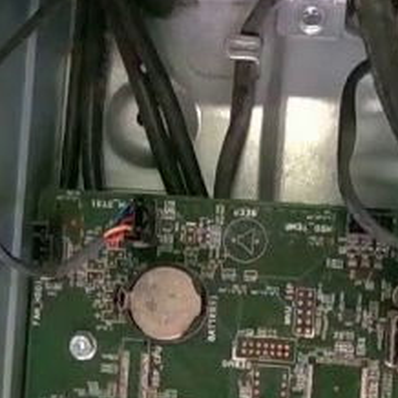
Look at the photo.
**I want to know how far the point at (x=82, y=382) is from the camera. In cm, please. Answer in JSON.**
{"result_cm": 20.6}

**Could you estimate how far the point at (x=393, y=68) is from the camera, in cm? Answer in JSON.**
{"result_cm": 13.1}

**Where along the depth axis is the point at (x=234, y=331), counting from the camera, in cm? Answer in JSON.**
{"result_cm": 20.1}

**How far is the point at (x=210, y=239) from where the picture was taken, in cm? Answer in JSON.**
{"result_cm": 20.5}

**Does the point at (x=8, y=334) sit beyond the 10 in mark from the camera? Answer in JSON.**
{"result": false}

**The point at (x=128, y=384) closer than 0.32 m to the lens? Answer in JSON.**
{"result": true}

